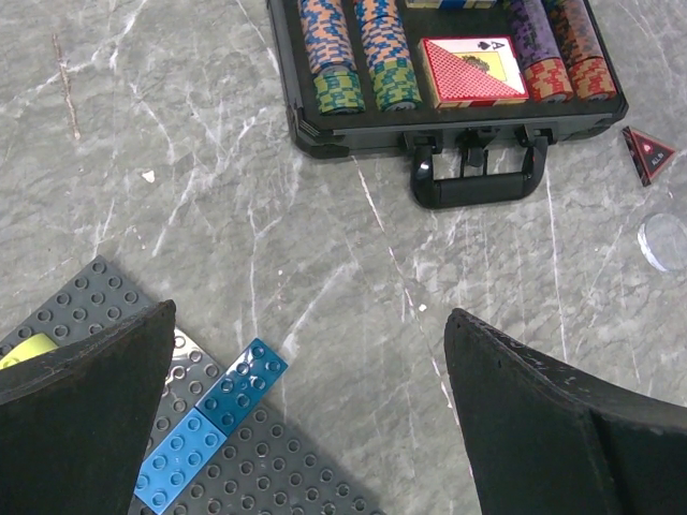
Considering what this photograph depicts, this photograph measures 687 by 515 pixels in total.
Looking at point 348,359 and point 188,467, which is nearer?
point 188,467

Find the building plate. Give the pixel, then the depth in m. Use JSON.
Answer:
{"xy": [292, 472], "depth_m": 0.330}

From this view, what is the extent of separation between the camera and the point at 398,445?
37.3 cm

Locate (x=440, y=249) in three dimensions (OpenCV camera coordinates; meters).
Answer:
(0.089, -0.007, 0.430)

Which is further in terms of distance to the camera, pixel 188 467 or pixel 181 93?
pixel 181 93

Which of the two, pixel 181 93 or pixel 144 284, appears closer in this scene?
pixel 144 284

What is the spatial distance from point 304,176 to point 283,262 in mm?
82

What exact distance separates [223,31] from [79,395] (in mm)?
426

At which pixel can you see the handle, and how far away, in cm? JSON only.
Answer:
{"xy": [473, 182], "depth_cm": 42.8}

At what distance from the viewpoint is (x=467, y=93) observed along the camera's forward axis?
1.337 feet

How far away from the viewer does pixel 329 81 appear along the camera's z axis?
14.72 inches

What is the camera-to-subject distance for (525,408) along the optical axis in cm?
8.9

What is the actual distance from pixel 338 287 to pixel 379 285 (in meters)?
0.037

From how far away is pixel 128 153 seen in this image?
38.3 centimetres

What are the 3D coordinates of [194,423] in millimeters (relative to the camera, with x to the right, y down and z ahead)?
(-101, 113, 311)

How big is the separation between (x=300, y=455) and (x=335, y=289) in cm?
13.4

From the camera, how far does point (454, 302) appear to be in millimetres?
419

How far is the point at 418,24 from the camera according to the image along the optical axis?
42.7 cm

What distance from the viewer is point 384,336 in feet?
1.294
